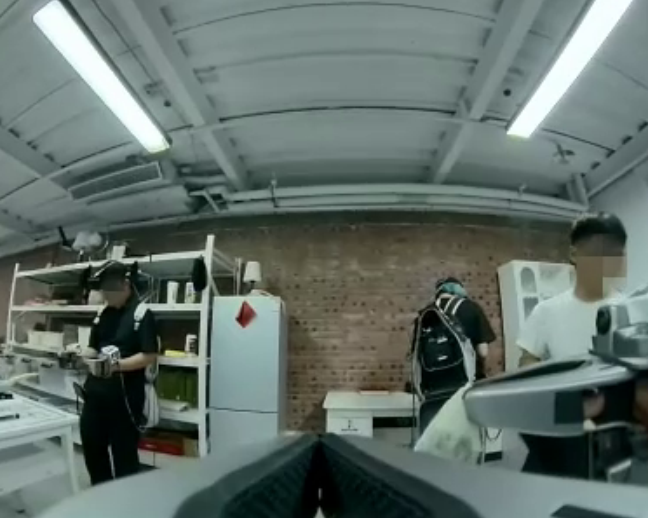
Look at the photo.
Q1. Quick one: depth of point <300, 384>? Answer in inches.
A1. Maybe 86.9 in.

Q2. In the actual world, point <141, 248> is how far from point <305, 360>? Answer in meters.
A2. About 2.309 m, straight-line.

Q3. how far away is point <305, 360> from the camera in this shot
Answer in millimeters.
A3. Roughly 2278 mm.

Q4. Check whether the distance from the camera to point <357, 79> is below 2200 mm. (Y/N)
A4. Y

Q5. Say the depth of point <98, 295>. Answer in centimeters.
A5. Looks like 204.2 cm.

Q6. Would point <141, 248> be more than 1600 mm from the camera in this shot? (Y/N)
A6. Y

